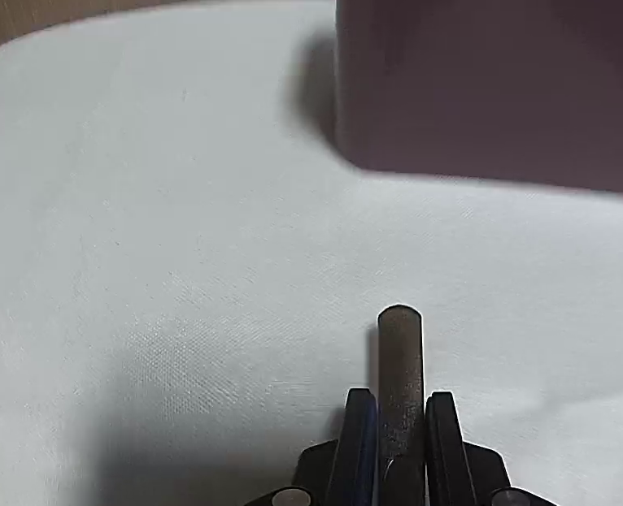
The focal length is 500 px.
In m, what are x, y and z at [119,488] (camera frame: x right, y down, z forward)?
(-0.057, 0.065, 0.124)

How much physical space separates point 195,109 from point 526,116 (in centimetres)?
14.9

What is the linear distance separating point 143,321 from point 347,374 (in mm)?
69

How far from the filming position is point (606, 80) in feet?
0.478

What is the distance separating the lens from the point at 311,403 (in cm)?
14.0

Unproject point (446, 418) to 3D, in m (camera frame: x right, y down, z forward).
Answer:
(0.029, 0.037, 0.104)

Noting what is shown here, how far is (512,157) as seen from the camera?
18.3 cm

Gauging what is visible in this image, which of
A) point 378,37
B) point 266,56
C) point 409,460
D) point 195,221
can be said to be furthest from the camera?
point 266,56

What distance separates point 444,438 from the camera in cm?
9.5

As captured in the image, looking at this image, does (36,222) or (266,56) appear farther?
(266,56)

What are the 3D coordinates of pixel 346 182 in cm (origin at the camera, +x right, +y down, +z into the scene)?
(1.3, -2.8, 19.7)

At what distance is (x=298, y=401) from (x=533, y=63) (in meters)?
0.132

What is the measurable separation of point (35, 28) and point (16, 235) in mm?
216

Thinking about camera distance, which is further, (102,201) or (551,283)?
(102,201)

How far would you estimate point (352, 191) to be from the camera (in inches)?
7.62

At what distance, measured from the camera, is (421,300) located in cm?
16.2

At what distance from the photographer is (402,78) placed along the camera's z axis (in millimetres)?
161

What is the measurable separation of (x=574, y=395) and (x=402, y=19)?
13.1 cm

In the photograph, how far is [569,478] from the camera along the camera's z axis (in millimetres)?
120

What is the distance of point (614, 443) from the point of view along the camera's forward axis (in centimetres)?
12.6

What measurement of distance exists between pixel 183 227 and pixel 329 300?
2.50 inches

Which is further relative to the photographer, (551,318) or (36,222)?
(36,222)

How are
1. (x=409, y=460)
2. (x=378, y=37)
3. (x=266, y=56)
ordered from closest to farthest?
(x=409, y=460), (x=378, y=37), (x=266, y=56)
